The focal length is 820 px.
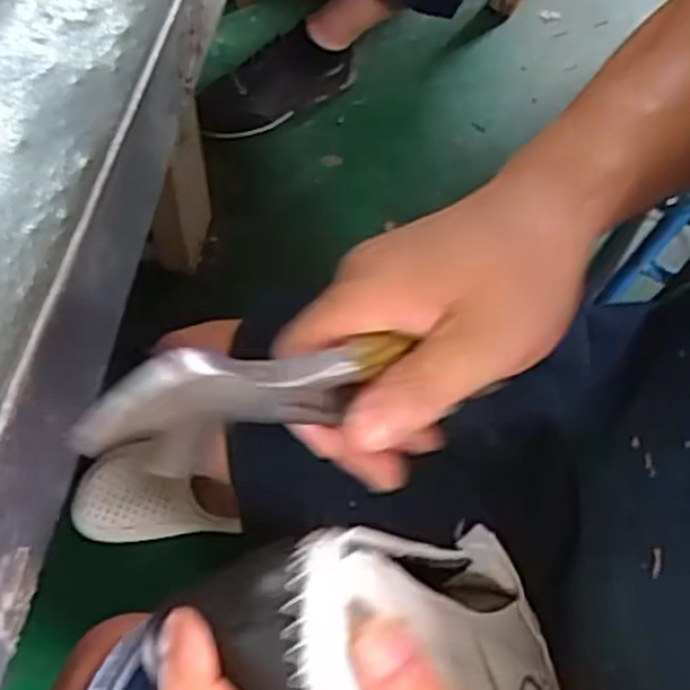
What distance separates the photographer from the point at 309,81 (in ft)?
3.968

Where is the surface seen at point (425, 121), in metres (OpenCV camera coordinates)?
(0.122, -0.345, 1.255)

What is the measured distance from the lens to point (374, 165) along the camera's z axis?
4.004ft

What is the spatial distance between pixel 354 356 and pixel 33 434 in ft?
0.451

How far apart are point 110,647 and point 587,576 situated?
257mm

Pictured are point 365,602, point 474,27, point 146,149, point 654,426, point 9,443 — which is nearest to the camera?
point 365,602

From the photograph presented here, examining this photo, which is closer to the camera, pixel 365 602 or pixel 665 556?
pixel 365 602

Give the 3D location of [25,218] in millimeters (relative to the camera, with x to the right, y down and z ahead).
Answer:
(-141, -56, 351)

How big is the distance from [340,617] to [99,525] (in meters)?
0.728

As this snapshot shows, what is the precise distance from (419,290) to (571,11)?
4.137 ft

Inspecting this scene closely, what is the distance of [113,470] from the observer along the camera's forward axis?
92.5cm

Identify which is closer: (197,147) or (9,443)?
(9,443)

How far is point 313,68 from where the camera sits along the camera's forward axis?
3.921 feet

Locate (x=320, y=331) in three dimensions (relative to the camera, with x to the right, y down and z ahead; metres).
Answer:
(-0.009, -0.005, 0.292)

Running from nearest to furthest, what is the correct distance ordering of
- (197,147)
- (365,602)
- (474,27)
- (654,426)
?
(365,602)
(654,426)
(197,147)
(474,27)

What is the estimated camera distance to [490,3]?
131.4cm

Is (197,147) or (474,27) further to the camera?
(474,27)

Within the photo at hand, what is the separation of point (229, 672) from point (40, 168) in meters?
0.236

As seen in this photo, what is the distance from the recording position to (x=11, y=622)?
1.032ft

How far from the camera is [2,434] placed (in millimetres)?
311

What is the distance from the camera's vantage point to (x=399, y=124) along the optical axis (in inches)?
49.30

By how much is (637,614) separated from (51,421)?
0.807ft

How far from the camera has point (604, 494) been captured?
15.03 inches
